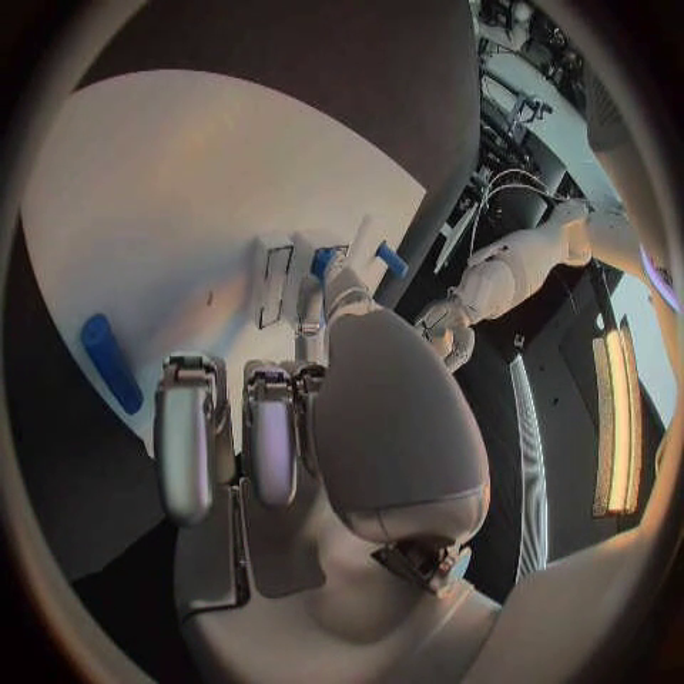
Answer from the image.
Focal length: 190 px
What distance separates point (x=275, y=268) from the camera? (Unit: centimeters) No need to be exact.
approx. 11 centimeters

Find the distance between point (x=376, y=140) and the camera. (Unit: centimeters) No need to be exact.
approx. 12 centimeters

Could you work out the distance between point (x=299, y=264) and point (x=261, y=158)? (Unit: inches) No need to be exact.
approx. 3 inches

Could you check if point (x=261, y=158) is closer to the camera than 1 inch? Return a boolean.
false

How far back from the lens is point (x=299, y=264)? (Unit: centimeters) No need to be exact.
approx. 13 centimeters

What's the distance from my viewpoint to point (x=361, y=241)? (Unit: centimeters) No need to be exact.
approx. 20 centimeters

